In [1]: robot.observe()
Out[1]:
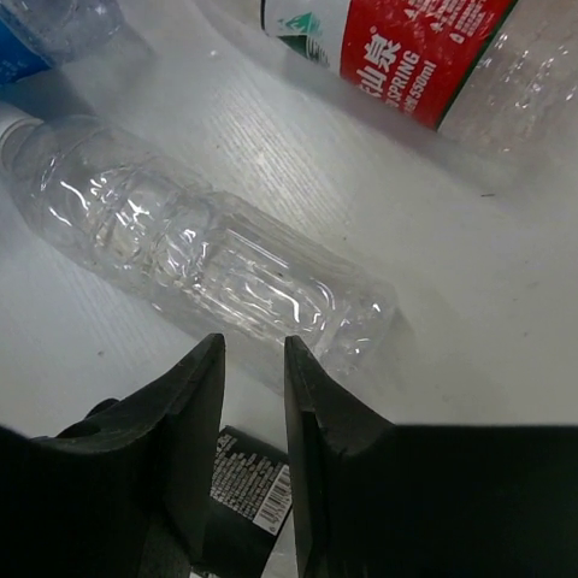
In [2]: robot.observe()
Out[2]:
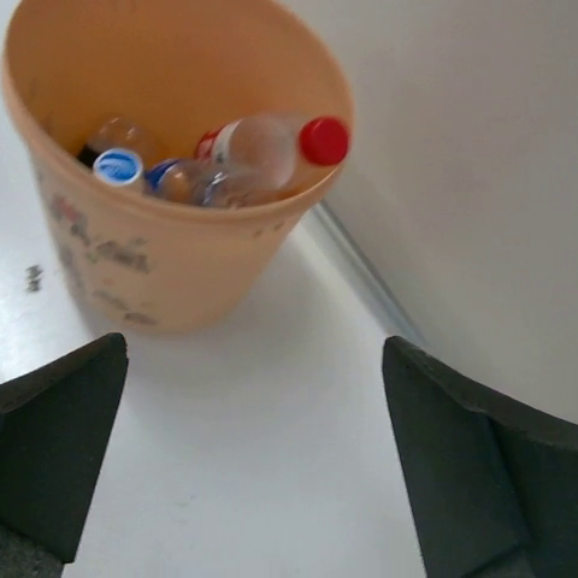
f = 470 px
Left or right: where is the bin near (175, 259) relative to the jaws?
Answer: left
